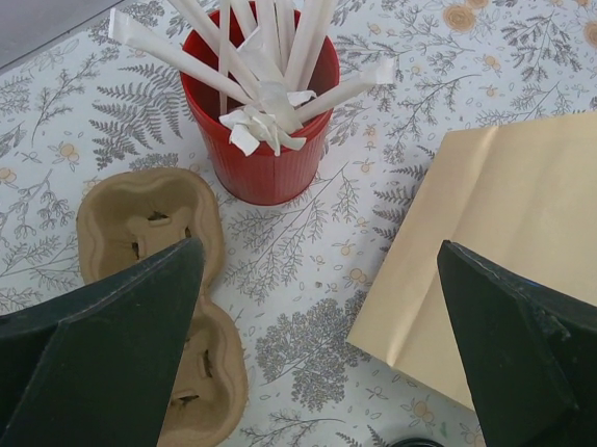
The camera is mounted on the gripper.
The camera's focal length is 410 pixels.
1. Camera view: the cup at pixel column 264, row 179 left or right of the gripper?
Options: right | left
left
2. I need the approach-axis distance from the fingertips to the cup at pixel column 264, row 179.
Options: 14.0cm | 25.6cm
14.0cm
